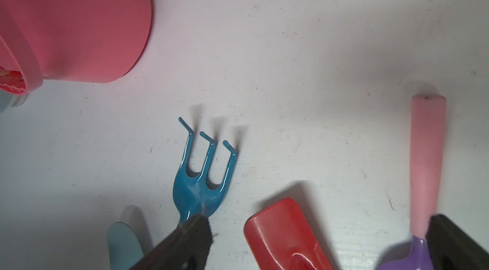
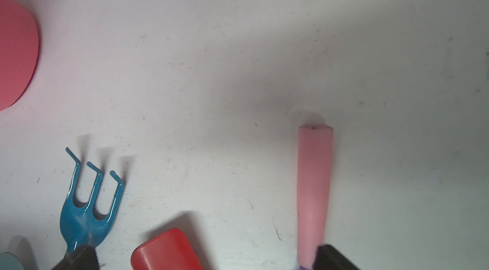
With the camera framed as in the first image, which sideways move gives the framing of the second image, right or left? right
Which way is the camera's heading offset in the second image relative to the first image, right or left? right
